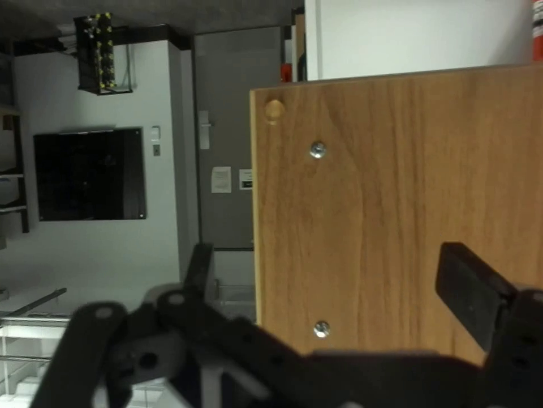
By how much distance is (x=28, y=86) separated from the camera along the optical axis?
14.550 ft

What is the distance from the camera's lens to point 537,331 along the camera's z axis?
98mm

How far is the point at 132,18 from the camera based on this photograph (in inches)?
154.24

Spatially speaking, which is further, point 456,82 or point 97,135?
point 97,135

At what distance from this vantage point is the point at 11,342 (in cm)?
360.6

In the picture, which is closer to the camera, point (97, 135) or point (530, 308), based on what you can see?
point (530, 308)

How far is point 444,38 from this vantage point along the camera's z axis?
1389mm

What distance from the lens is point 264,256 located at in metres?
0.228

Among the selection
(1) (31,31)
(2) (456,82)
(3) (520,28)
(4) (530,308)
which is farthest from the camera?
(1) (31,31)

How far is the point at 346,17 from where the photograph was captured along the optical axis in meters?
1.455

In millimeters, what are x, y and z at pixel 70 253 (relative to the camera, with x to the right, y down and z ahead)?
(-2211, 545, 4416)

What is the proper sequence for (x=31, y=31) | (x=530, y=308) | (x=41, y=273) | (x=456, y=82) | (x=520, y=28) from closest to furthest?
(x=530, y=308)
(x=456, y=82)
(x=520, y=28)
(x=31, y=31)
(x=41, y=273)

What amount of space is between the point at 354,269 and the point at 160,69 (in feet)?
14.445

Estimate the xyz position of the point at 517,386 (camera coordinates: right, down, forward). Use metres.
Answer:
(0.045, 0.033, 0.079)

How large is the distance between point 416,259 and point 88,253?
467.8cm

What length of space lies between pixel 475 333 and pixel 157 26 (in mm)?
4541

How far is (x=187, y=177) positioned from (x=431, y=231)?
173.34 inches

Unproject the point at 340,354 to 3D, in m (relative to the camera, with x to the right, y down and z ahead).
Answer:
(0.016, 0.035, 0.097)

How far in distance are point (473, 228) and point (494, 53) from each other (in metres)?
1.377

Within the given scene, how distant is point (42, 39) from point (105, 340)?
5.213 metres

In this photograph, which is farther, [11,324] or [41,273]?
[41,273]

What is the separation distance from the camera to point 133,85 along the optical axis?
4.255 metres

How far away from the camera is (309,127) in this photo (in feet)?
0.717
